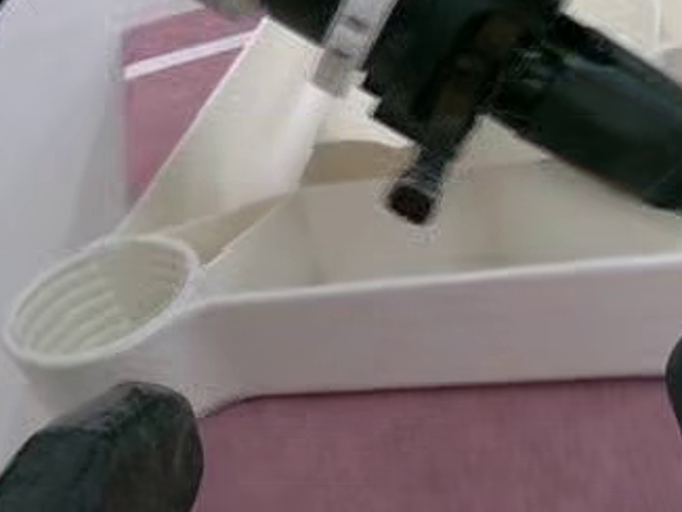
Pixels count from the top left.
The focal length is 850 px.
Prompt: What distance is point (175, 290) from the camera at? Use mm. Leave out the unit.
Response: 236

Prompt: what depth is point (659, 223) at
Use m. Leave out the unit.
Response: 0.224

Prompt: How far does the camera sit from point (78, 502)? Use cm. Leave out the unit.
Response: 6.9

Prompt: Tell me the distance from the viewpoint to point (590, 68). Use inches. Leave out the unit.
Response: 8.2

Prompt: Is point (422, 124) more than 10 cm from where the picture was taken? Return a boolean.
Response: true

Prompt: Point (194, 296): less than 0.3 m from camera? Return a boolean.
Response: true

